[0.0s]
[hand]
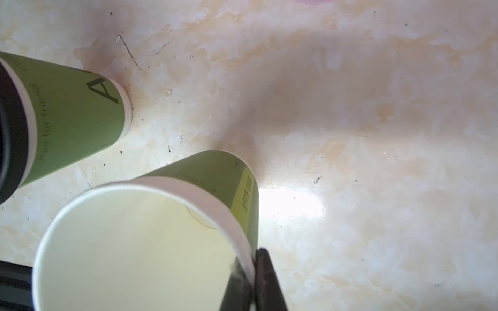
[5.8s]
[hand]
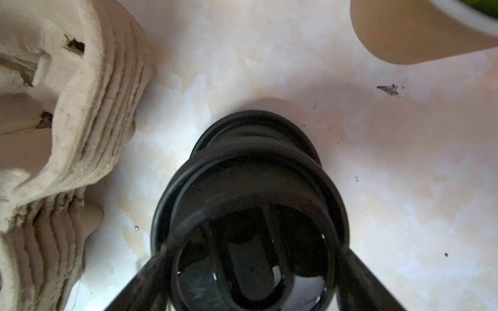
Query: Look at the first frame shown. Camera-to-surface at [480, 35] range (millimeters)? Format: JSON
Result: {"answer_mm": 158}
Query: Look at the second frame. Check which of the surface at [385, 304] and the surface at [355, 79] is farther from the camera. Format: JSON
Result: {"answer": "surface at [355, 79]"}
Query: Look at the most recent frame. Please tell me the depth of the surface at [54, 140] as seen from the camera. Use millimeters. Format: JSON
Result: {"answer_mm": 106}
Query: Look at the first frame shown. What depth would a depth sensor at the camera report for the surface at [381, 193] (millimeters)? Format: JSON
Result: {"answer_mm": 197}
